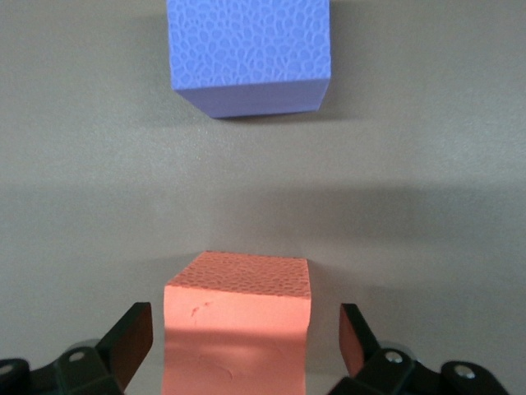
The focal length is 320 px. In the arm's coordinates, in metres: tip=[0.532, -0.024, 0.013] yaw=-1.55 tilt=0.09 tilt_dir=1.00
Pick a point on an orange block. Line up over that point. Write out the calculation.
Orange block: pixel (238, 328)
Where the gripper would land: (245, 321)
Offset right in the picture ≈ 0.004 m
Offset up in the picture ≈ 0.015 m (as if seen from straight overhead; perspective puts the point's pixel below the landing spot)
Picture right, in the arm's axes = (cos(yaw), sin(yaw)) = (cos(-1.55), sin(-1.55)) = (0.021, -1.000)
Picture up, in the arm's axes = (-sin(yaw), cos(yaw)) = (1.000, 0.021)
Move = offset right · picture right + offset up · picture up = 0.004 · (0.021, -1.000) + 0.015 · (1.000, 0.021) = (0.015, -0.004) m
New position = tip + move = (0.532, -0.024) + (0.015, -0.004) = (0.547, -0.028) m
Distance to move = √(0.015² + (-0.004)²) = 0.016 m
Already lined up (within 0.02 m)? 0.016 < 0.02, so yes
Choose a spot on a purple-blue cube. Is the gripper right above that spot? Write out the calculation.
Purple-blue cube: pixel (248, 53)
Where the gripper would land: (245, 321)
Offset right in the picture ≈ 0.010 m
Offset up in the picture ≈ 0.118 m
Picture right, in the arm's axes = (cos(yaw), sin(yaw)) = (cos(-1.55), sin(-1.55)) = (0.021, -1.000)
Picture up, in the arm's axes = (-sin(yaw), cos(yaw)) = (1.000, 0.021)
Move = offset right · picture right + offset up · picture up = 0.010 · (0.021, -1.000) + 0.118 · (1.000, 0.021) = (0.118, -0.008) m
New position = tip + move = (0.532, -0.024) + (0.118, -0.008) = (0.650, -0.032) m
Distance to move = √(0.118² + (-0.008)²) = 0.118 m
Lined up (within 0.02 m)? 0.118 ≥ 0.02, so no
